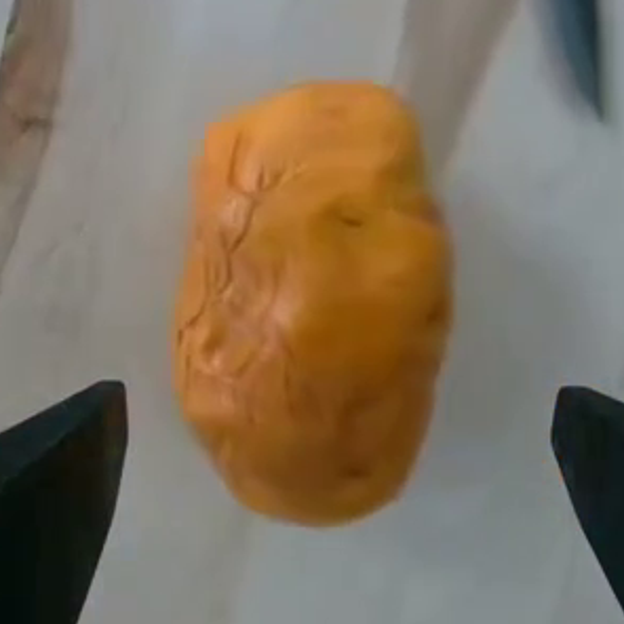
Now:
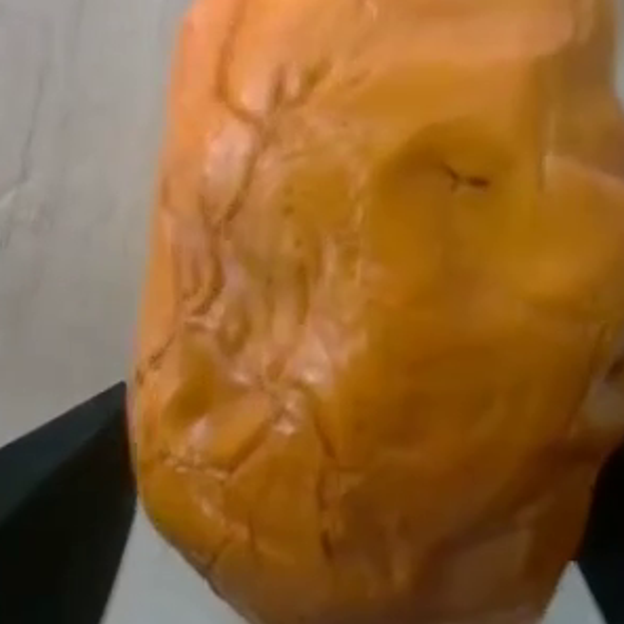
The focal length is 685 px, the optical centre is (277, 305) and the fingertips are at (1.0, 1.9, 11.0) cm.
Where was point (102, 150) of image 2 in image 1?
[129, 214]
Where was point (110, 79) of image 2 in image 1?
[135, 170]
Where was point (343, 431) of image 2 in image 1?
[297, 346]
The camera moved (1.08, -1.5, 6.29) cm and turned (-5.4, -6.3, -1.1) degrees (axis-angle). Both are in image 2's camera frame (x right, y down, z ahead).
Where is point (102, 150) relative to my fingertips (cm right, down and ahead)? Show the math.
Match in image 1: (129, 214)
Lens distortion: small
Corrected for the turn = (129, 214) rotated by (5.4, 6.3, 1.1) degrees = (207, 147)
Disparity in x = 207 - 102 = 105 px
Pixels from centre = 207 - 277 = -70 px
Depth = (focal length × move right - pixels from centre × move ahead) / disparity = (685 × 1.08 - (-70) × 6.29) / 105 = (739.8 - (-440.3)) / 105 = 1180.1 / 105 = 11.2 cm
Right of the camera = (x - centre x) × depth / focal length = (102 - 277) × 11.2 / 685 = -2.9 cm
Down from the camera = (y - centre y) × depth / focal length = (150 - 305) × 11.2 / 685 = -2.5 cm
Offset = (right, down, depth) - fingertips = (-2.9, -2.5, 11.2) - (1.0, 1.9, 11.0) = (-3.9, -4.4, 0.2) cm
Is that point where the fingertips would close? no
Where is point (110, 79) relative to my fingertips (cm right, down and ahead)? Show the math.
Match in image 1: (135, 170)
Lens distortion: small
Corrected for the turn = (135, 170) rotated by (5.4, 6.3, 1.1) degrees = (213, 102)
Disparity in x = 213 - 110 = 103 px
Pixels from centre = 213 - 277 = -64 px
Depth = (focal length × move right - pixels from centre × move ahead) / disparity = (685 × 1.08 - (-64) × 6.29) / 103 = (739.8 - (-402.56)) / 103 = 1142.36 / 103 = 11.1 cm
Right of the camera = (x - centre x) × depth / focal length = (110 - 277) × 11.1 / 685 = -2.7 cm
Down from the camera = (y - centre y) × depth / focal length = (79 - 305) × 11.1 / 685 = -3.7 cm
Offset = (right, down, depth) - fingertips = (-2.7, -3.7, 11.1) - (1.0, 1.9, 11.0) = (-3.7, -5.6, 0.1) cm
Is that point where the fingertips would close? no
